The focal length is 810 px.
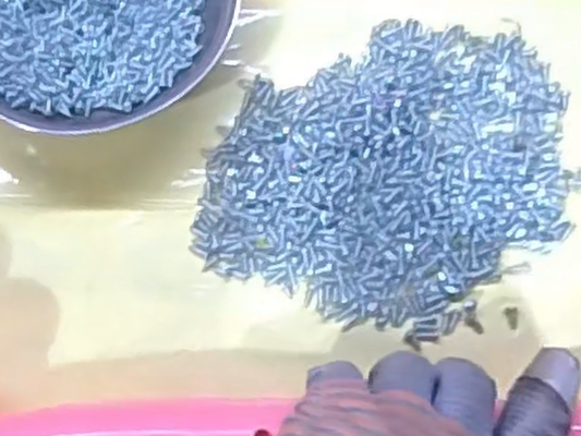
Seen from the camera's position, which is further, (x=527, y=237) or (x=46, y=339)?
(x=527, y=237)

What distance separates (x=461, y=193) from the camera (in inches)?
15.16

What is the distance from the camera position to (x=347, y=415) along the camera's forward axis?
0.294m

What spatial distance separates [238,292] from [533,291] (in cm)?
13.1

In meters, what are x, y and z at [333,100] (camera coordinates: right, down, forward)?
(0.018, -0.054, 0.392)

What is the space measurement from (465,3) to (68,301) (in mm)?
240

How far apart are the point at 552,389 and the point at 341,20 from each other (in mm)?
197

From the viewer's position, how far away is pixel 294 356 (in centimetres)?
36.3

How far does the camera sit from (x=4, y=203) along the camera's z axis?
1.188ft

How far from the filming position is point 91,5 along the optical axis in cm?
38.1

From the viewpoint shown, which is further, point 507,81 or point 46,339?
point 507,81

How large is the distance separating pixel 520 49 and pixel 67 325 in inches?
9.86

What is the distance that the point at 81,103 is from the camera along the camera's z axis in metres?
0.368

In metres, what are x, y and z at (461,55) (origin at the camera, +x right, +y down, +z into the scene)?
(0.079, -0.077, 0.410)

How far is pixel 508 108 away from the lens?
40.6cm

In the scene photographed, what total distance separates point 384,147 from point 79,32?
0.498 ft

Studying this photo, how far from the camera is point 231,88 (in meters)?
0.394

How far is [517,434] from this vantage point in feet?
1.008

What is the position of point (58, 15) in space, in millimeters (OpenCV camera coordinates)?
(-110, -96, 376)

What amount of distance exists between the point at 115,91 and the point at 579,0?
23.1 centimetres
